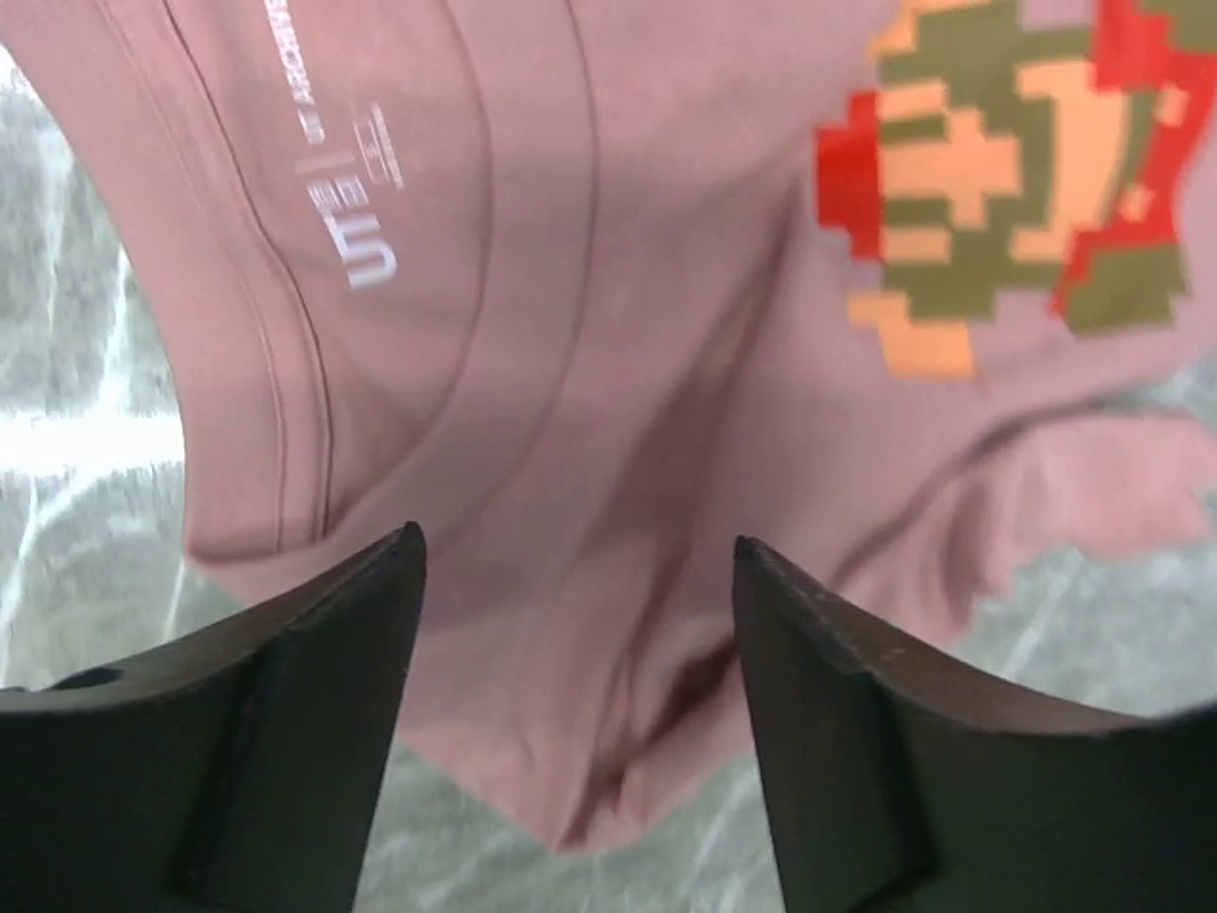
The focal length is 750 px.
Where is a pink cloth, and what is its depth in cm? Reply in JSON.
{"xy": [501, 274], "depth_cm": 16.2}
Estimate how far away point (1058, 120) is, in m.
0.158
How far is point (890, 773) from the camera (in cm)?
6.7
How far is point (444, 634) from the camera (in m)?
0.187
